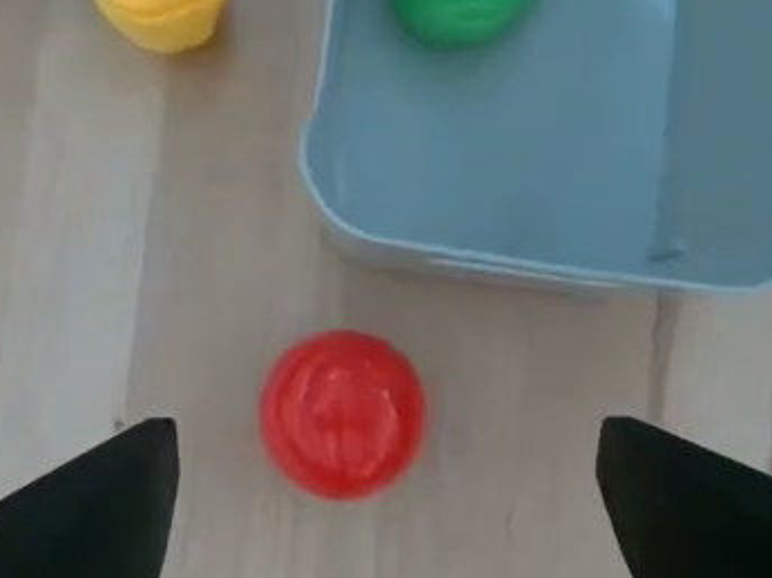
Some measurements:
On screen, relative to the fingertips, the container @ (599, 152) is higher.
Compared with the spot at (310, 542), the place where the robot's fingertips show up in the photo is higher.
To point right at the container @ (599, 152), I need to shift 9 cm right and 3 cm up.
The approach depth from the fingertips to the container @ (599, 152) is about 17 cm.
